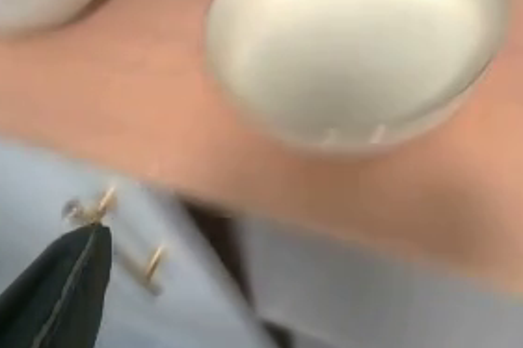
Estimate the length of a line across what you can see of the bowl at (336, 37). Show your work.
Real span ≈ 13.4 cm
Opposite edges: (207, 37), (503, 37)
Apparent span = 503 - 207 = 296 px
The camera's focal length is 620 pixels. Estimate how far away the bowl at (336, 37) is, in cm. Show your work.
Distance = focal length * real span / apparent span = 620 * 13.4 / 296 = 28.1 cm
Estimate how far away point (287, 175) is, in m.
0.258
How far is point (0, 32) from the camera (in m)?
0.304
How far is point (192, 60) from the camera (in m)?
0.294
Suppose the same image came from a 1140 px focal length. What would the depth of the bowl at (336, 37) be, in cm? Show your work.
Distance = focal length * real span / apparent span = 1140 * 13.4 / 296 = 51.6 cm
